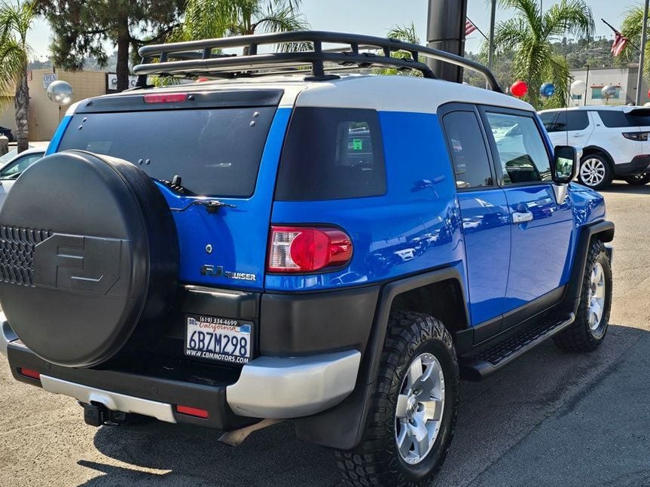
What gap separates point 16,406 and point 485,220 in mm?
3013

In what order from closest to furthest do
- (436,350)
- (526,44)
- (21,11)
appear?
(436,350)
(21,11)
(526,44)

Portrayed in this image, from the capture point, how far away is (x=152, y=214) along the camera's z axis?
3036 millimetres

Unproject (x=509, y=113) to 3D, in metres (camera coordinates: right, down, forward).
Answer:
(1.17, -0.83, 4.80)

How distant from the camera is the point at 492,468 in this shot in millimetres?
3761

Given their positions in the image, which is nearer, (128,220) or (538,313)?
(128,220)

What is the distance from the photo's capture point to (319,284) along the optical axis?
9.82ft

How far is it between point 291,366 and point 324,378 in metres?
0.14

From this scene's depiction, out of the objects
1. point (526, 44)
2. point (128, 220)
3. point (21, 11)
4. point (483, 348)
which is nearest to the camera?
point (128, 220)

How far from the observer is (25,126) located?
19847 mm

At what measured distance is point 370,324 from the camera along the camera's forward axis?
315 cm

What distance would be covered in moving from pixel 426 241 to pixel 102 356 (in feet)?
5.01

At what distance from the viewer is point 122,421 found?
139 inches

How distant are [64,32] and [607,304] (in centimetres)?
2378

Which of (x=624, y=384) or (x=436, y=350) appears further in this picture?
(x=624, y=384)

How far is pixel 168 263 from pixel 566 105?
22761 millimetres

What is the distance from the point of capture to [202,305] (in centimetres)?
310

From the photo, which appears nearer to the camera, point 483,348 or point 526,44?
point 483,348

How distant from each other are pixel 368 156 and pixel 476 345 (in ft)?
4.54

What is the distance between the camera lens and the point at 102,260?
296cm

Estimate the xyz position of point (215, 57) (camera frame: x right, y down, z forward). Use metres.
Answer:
(-0.64, -1.08, 4.35)

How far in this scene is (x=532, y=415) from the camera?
4.49 metres

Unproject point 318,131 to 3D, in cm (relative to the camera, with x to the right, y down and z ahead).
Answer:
(-3, -47, 313)
